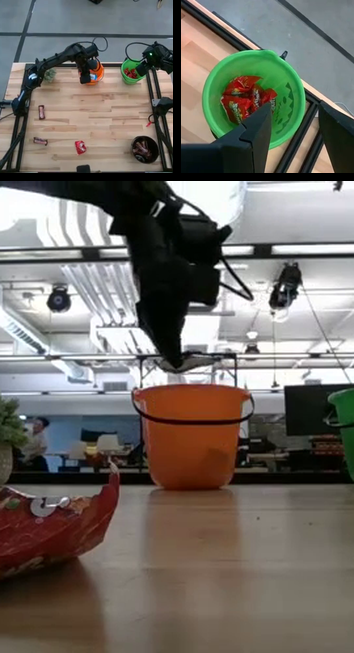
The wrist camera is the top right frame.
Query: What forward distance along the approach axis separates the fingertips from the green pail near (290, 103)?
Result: Approximately 188 mm.
